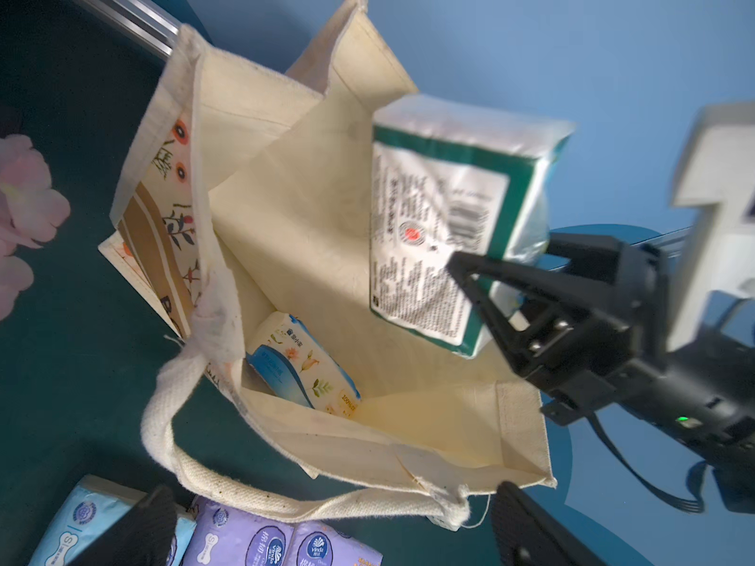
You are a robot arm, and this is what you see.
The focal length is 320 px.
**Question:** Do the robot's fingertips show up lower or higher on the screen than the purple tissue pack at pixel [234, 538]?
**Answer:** The robot's fingertips are higher in the photo.

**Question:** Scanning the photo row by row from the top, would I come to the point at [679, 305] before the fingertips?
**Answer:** Yes.

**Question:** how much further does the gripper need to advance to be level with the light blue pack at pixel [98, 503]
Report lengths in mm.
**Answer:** Something like 91 mm.

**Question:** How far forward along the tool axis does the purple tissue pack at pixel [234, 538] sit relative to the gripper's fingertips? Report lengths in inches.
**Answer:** Roughly 4.2 in ahead of the tips.

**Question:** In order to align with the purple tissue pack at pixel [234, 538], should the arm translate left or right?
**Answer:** Hmm, left.

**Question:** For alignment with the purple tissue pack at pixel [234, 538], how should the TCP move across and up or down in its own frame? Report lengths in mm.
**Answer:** The gripper should go 96 mm left and 235 mm down.

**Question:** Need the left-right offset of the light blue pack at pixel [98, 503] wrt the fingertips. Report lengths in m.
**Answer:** Maybe 0.186 m left.

